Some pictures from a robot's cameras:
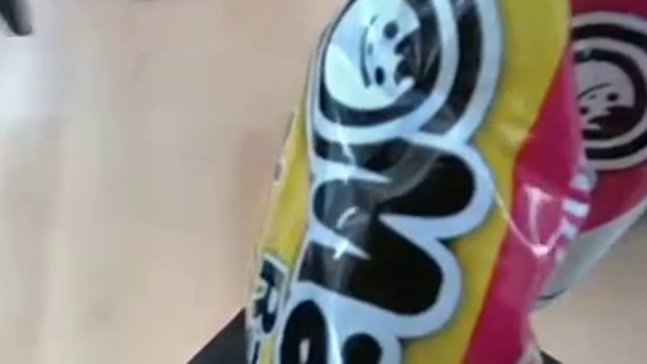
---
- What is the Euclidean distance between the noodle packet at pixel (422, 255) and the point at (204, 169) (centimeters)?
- 23.5 cm
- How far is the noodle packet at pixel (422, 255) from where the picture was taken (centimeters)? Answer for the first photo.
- 5.5 cm
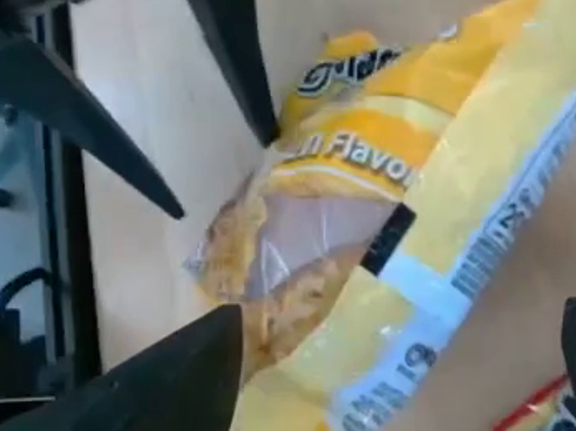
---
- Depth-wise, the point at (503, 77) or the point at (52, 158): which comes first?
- The point at (503, 77)
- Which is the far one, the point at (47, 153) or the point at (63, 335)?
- The point at (47, 153)
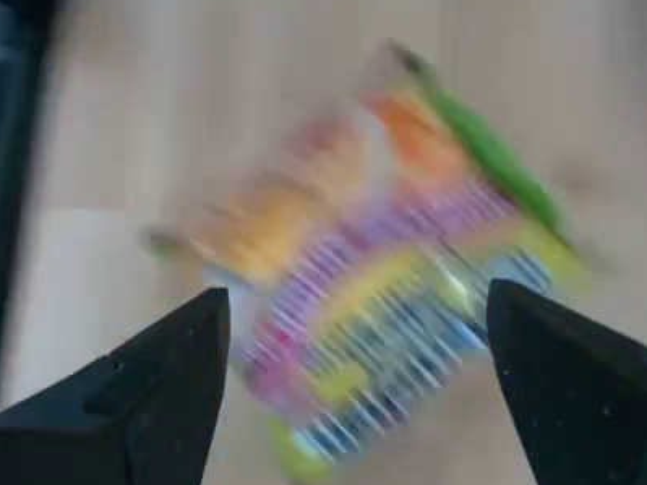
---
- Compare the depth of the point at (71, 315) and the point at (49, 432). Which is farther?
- The point at (71, 315)
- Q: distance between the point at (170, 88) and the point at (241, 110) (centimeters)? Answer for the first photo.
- 4.5 cm
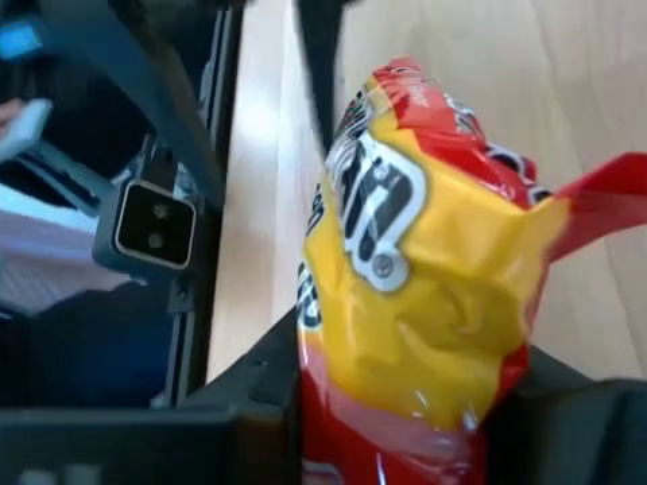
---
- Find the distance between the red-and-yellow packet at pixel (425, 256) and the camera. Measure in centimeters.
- 5.6 cm
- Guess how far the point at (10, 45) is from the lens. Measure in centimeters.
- 16.8 cm
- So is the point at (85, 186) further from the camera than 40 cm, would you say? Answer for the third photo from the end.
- No
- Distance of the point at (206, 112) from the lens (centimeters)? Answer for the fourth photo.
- 31.0 cm
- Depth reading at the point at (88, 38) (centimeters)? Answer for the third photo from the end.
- 30.9 cm
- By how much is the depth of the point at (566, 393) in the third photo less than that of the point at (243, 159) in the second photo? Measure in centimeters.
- 14.6 cm
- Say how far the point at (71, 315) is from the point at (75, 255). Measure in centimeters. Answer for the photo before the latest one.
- 2.6 cm
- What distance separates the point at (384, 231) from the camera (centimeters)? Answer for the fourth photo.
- 6.0 cm
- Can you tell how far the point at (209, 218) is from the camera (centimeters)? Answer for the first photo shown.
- 26.4 cm
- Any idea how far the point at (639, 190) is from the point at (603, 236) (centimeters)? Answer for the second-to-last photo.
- 2.3 cm
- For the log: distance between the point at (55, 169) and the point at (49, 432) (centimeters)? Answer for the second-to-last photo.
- 22.6 cm
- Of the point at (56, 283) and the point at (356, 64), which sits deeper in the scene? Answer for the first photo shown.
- The point at (56, 283)
